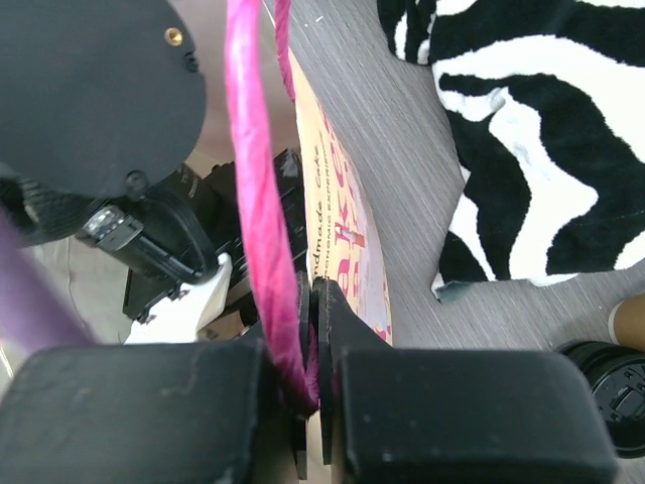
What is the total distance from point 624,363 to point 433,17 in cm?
34.4

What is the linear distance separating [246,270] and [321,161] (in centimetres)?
6.3

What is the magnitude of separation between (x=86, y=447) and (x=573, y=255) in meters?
0.38

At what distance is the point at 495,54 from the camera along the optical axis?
12.69 inches

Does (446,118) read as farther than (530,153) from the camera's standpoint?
Yes

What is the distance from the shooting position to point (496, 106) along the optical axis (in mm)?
343

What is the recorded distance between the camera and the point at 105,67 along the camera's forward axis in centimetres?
9.3

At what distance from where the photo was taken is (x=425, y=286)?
40.0 centimetres

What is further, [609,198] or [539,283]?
[539,283]

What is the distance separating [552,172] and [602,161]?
34 millimetres

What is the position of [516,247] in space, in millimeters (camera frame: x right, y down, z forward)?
(174, 5, 356)

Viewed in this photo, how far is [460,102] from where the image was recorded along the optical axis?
1.192 ft

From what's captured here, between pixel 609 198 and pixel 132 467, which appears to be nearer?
pixel 132 467

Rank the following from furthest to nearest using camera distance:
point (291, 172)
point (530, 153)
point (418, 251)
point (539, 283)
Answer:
point (418, 251) > point (539, 283) > point (530, 153) > point (291, 172)

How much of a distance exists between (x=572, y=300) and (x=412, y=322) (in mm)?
164

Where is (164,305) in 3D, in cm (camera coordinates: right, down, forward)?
(-7.4, 2.9, 18.3)

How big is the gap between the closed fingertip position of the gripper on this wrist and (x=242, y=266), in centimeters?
4.8

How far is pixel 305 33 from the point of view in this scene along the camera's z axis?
46.2cm

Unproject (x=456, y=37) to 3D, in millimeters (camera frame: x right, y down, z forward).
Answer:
(119, -184, 353)

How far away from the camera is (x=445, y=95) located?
0.38 metres

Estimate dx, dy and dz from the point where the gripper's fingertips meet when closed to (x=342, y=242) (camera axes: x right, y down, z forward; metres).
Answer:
(0.010, -0.018, 0.011)

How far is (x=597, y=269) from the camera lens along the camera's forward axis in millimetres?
324

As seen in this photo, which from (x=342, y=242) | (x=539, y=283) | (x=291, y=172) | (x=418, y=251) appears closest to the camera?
(x=342, y=242)

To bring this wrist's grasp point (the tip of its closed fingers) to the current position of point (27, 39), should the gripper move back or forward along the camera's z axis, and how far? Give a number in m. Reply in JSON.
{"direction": "back", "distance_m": 0.066}

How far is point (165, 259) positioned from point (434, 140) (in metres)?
0.34

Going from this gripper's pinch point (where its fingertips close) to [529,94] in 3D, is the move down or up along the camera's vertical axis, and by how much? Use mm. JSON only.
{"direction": "up", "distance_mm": 136}

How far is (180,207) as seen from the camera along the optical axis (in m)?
0.17
